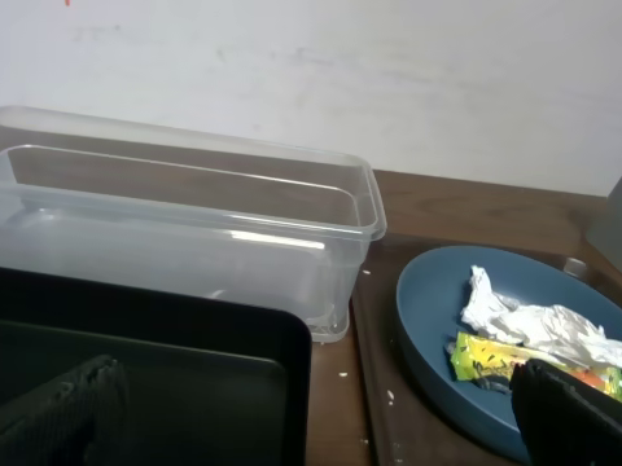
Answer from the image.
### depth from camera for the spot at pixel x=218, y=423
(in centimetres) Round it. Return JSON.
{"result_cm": 25}

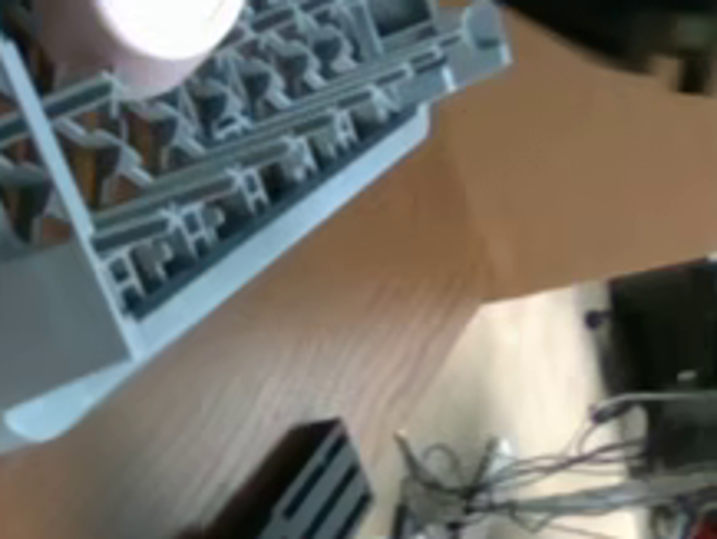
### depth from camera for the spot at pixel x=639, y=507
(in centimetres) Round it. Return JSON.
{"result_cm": 324}

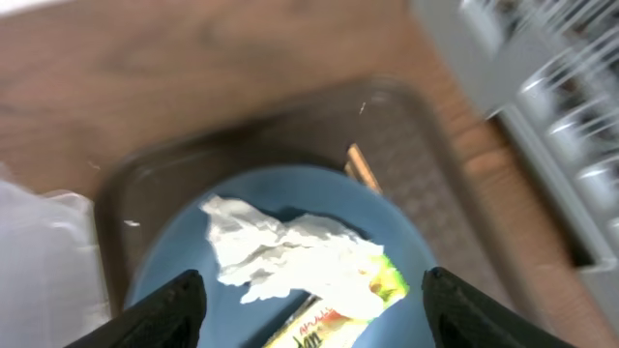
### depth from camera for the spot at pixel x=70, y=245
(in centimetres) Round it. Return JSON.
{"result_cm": 23}

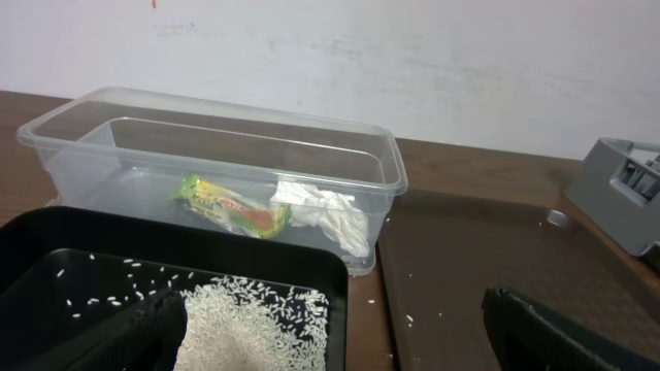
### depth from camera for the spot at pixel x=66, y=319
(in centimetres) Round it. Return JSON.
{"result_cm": 24}

